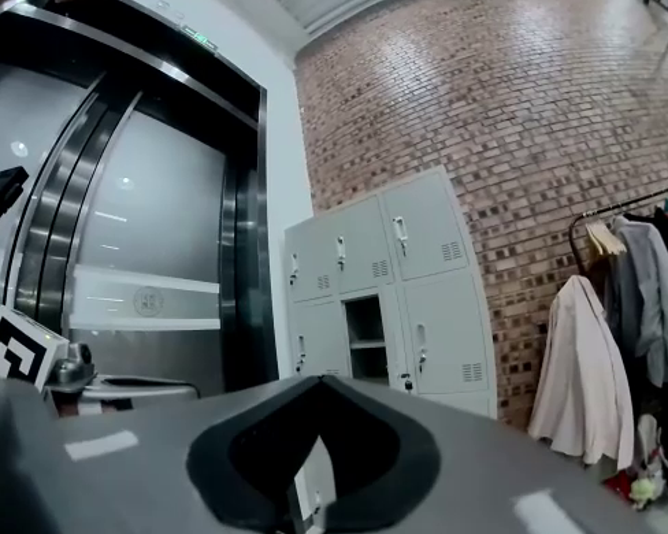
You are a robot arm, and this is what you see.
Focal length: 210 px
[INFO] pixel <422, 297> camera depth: 77.9 centimetres
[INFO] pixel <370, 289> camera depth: 91.0 centimetres
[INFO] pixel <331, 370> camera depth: 93.5 centimetres
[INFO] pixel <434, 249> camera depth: 78.6 centimetres
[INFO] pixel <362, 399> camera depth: 7.5 centimetres
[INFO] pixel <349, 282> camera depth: 97.5 centimetres
